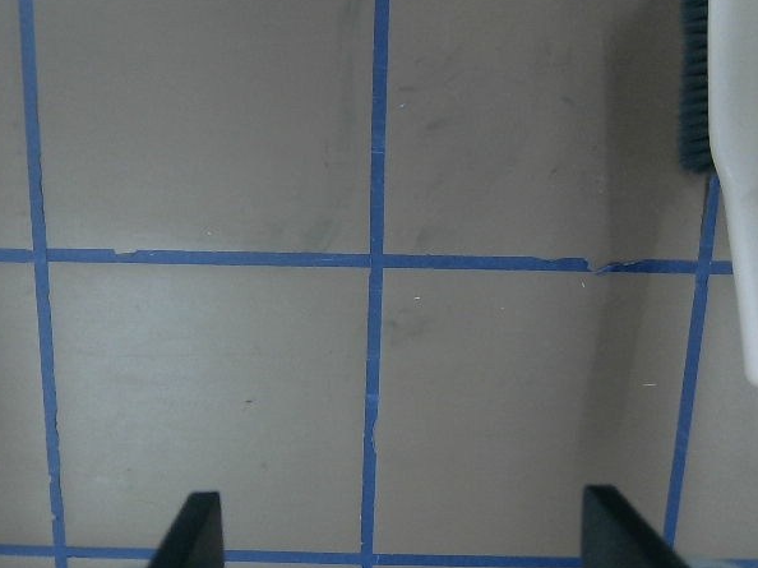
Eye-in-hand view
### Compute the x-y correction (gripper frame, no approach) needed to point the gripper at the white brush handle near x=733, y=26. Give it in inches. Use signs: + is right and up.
(8.5, 7.8)

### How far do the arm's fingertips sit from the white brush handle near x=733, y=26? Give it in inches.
14.2

